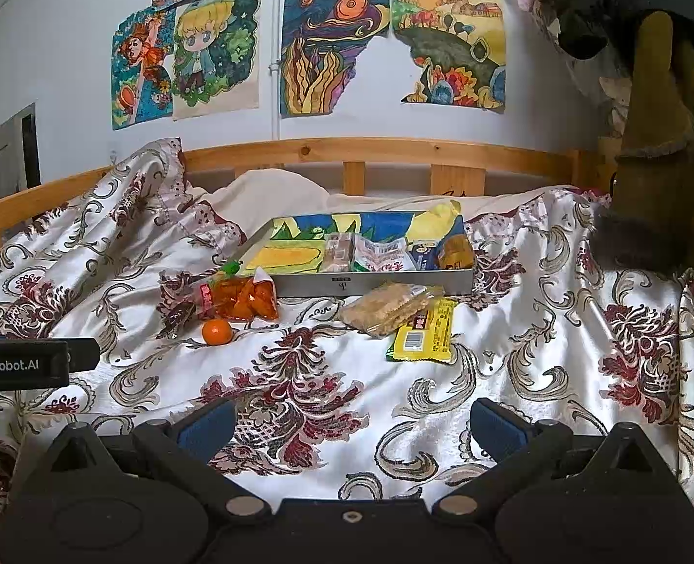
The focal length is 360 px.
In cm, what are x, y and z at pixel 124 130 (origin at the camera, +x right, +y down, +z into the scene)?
(-66.4, -47.0, 88.0)

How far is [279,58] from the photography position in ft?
2.479

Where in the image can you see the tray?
[373, 285]

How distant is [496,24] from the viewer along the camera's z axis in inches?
25.09

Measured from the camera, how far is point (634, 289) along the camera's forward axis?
1.135 ft

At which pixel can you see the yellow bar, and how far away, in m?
(424, 332), 0.338 m

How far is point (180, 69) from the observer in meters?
0.792

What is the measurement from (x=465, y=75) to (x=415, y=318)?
0.650 metres

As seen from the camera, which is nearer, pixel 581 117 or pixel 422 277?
pixel 422 277

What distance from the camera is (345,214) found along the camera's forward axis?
68.6 cm

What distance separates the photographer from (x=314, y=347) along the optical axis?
1.153ft

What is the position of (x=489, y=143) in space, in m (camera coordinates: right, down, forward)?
(0.326, -0.326, 0.756)

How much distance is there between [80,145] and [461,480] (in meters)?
1.347

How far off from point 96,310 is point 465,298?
44.7 centimetres

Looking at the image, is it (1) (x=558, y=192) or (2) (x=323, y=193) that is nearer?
(1) (x=558, y=192)

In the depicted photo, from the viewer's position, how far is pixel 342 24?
2.308 feet

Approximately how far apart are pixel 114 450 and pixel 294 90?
87.7 cm

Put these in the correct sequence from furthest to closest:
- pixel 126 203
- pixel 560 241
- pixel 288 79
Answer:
pixel 288 79 → pixel 126 203 → pixel 560 241

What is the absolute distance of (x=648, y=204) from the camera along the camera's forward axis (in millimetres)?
318
